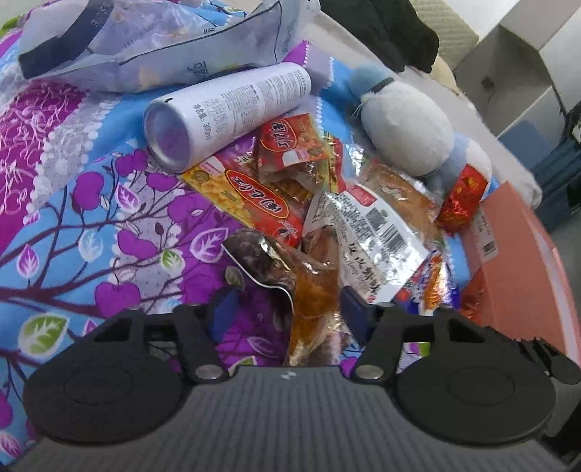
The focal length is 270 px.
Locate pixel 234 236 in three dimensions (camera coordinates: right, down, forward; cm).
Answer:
(-3.3, 0.5, 15.7)

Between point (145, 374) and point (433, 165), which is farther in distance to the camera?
point (433, 165)

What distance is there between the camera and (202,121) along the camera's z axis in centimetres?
16.4

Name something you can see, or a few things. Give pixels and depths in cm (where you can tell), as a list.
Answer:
- grey plastic bag (163, 43)
- white barcode packet (367, 232): 22.0 cm
- white spray can (225, 112): 18.2 cm

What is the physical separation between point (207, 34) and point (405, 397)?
0.224 metres

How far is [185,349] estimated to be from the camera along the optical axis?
0.224 ft

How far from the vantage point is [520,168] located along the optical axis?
83.2 cm

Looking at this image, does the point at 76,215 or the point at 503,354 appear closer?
the point at 503,354

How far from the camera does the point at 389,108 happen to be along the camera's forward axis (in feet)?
0.973

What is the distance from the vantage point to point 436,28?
1.256 metres

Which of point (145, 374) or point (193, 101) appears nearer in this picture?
point (145, 374)

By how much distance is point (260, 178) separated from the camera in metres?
0.215

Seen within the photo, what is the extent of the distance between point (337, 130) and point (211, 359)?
0.317 meters

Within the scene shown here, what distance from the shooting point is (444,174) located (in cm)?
32.7

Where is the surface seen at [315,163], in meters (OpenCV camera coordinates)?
(0.021, -0.054, 0.224)

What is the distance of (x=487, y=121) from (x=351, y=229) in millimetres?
2209

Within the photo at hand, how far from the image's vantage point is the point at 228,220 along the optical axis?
6.89 inches

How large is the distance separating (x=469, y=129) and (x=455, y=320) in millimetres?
750
